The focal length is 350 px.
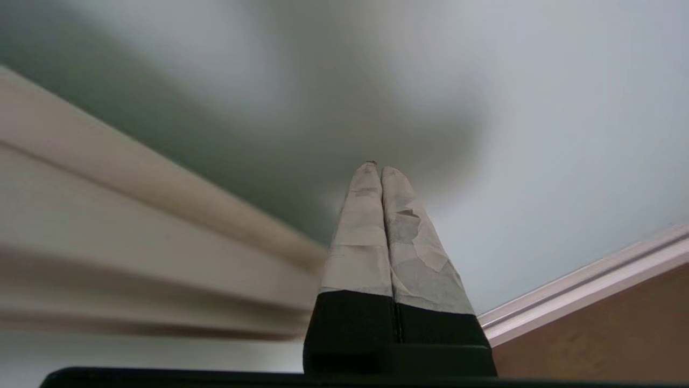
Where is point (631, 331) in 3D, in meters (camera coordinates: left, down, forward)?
(-0.522, 0.250, 0.628)

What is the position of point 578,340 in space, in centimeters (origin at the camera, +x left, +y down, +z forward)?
(-43.8, 27.4, 64.9)

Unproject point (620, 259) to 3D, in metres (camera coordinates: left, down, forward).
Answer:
(-0.491, 0.115, 0.615)

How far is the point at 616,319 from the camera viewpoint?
0.643 metres

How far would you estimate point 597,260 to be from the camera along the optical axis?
1.998ft

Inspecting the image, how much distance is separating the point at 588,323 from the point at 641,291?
0.114m

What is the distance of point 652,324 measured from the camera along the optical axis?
622 millimetres

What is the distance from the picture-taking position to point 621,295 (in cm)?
65.6

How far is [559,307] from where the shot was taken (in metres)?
0.626

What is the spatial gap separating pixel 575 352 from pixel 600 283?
0.143m

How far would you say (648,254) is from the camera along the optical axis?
0.608 meters

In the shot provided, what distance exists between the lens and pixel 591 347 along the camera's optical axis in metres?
0.638

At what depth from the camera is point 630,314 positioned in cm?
63.9

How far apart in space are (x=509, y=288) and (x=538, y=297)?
0.069 m

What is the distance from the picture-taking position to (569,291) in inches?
24.59
